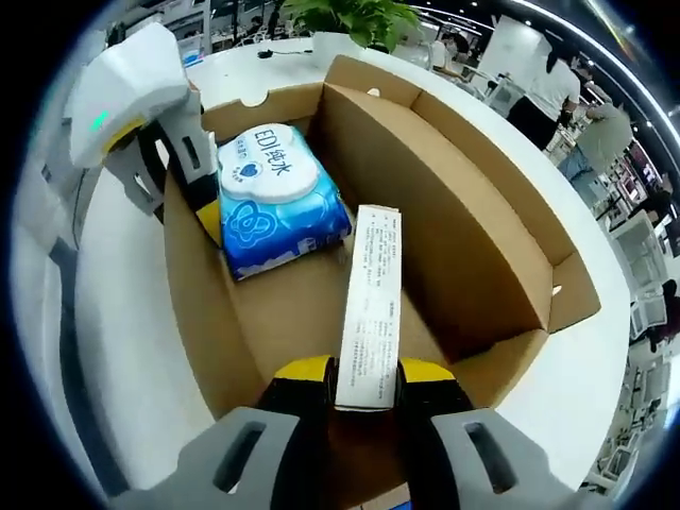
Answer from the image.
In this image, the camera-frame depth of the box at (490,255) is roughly 11cm.
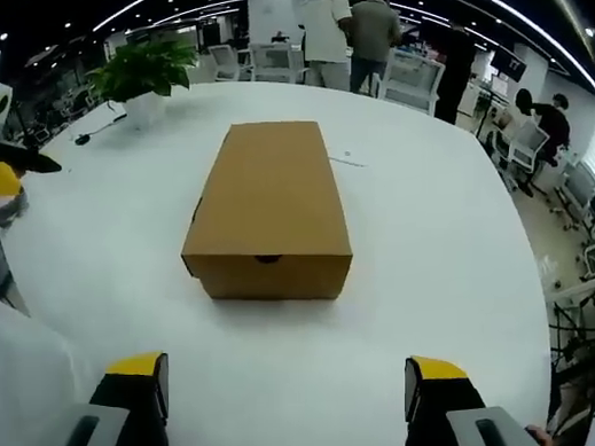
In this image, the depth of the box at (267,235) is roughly 22cm.
